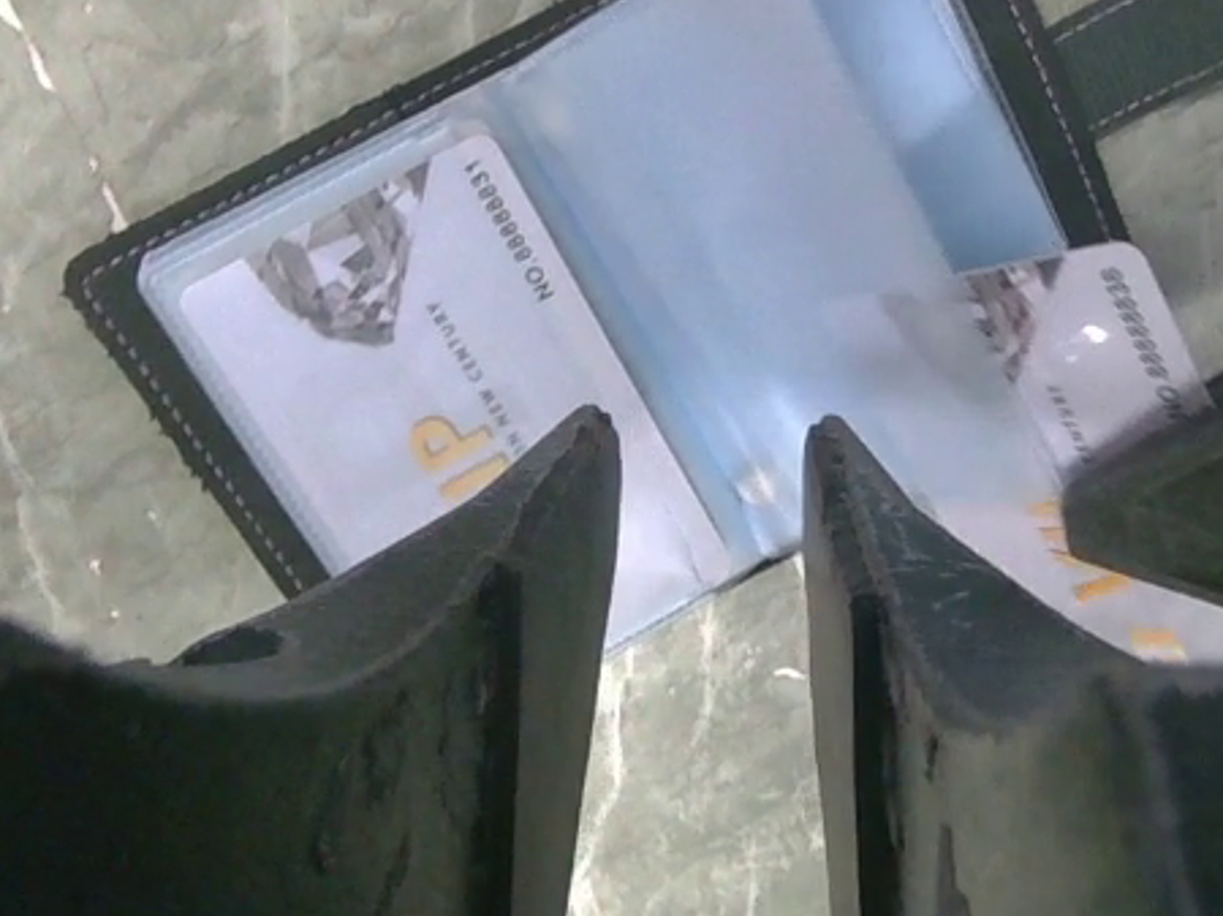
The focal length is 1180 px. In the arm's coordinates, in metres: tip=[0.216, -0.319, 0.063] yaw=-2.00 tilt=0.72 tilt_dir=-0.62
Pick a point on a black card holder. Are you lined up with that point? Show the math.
Black card holder: at (167, 245)
Where the gripper would land if lowered straight down: (674, 348)
Error right in the image ≈ -0.079 m
Error up in the image ≈ 0.018 m
Image right, in the arm's axes = (cos(yaw), sin(yaw)) = (cos(-2.00), sin(-2.00)) = (-0.416, -0.909)
Image up, in the arm's axes = (-sin(yaw), cos(yaw)) = (0.909, -0.416)
Move = error right × image right + error up × image up = -0.079 × (-0.416, -0.909) + 0.018 × (0.909, -0.416) = (0.049, 0.064) m
New position = tip + move = (0.216, -0.319) + (0.049, 0.064) = (0.265, -0.255) m
Distance to move = √(0.049² + 0.064²) = 0.081 m
Lined up (within 0.02 m)? 0.081 ≥ 0.02, so no
